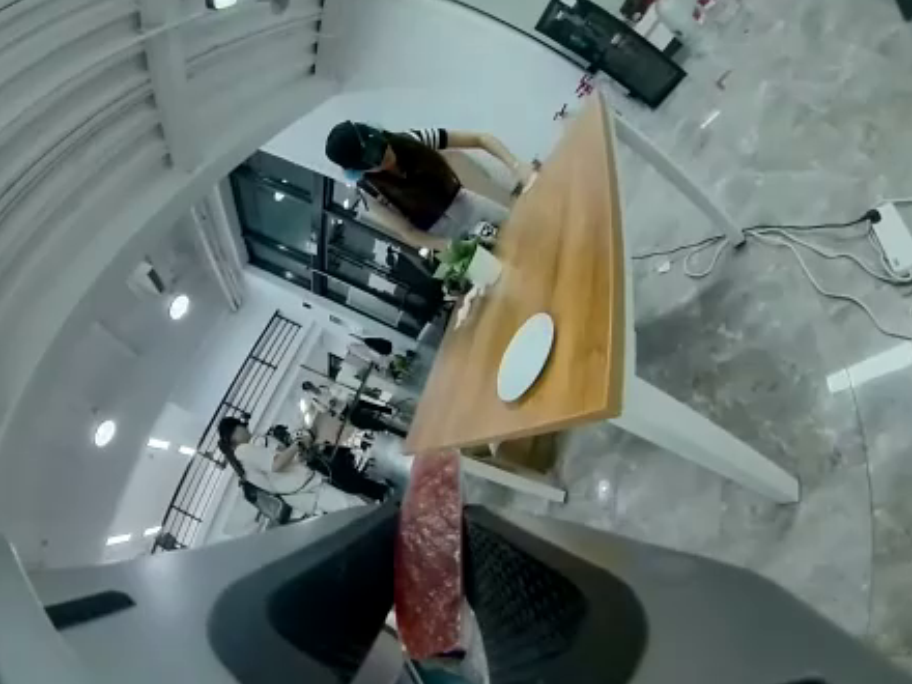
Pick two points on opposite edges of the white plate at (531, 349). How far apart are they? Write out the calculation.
Physical size: about 16.0 cm
Edges: (503, 400), (546, 315)
Size in pixels = sqrt((546 - 503)^2 + (400 - 315)^2) = 95 px
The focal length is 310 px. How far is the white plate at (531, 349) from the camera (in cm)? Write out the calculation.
Distance = focal length * physical size / size in pixels = 310 * 16.0 / 95 = 52.2 cm
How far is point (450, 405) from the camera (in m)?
0.863
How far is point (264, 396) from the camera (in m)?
6.802
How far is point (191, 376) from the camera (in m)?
6.410
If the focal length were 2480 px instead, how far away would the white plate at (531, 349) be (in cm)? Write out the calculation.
Distance = focal length * physical size / size in pixels = 2480 * 16.0 / 95 = 417.7 cm
